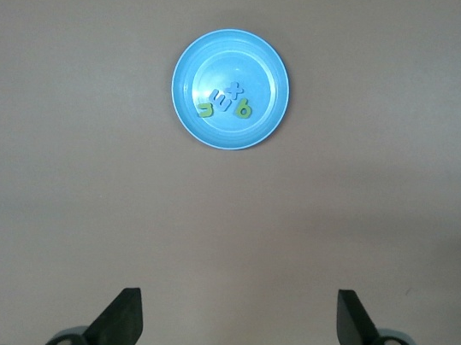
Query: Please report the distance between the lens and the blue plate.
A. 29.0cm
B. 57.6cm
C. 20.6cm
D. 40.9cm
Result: B
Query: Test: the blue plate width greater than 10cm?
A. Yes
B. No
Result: A
